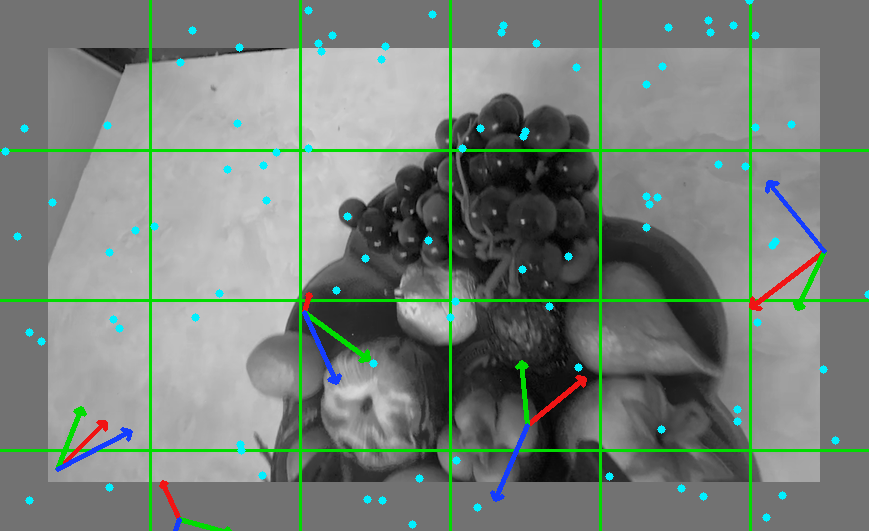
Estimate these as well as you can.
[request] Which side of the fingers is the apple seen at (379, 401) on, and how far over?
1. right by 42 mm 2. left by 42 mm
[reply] 2
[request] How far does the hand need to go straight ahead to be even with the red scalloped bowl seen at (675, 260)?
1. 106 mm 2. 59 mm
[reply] 1
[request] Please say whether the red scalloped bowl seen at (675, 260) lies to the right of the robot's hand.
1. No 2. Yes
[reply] 2
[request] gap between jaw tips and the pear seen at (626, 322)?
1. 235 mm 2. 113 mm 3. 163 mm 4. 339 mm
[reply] 2
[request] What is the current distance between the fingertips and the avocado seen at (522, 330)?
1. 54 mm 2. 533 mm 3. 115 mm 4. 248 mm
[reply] 3
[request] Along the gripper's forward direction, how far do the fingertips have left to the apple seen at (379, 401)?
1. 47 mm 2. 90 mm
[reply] 2
